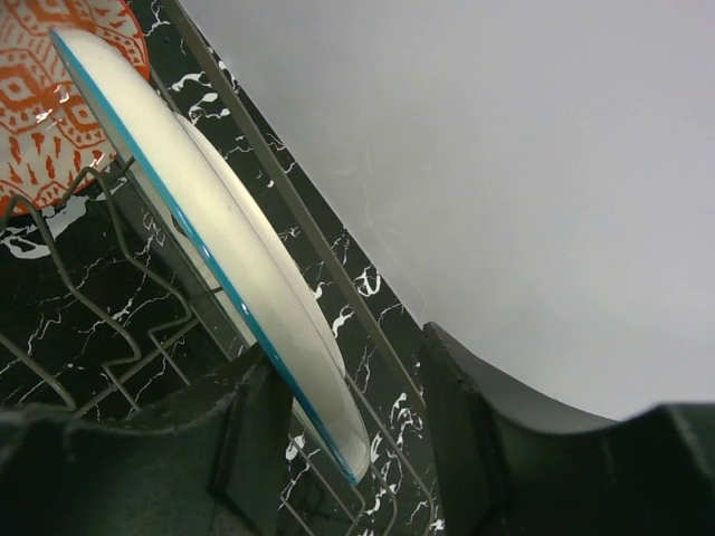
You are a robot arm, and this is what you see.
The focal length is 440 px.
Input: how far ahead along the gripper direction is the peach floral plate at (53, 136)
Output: 11.7 cm
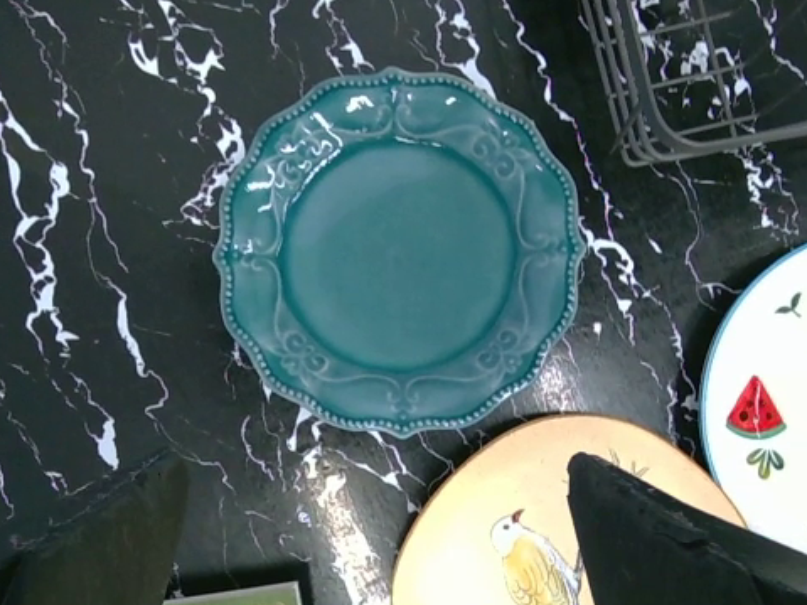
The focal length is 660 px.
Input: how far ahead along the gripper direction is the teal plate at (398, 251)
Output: 22.3 cm
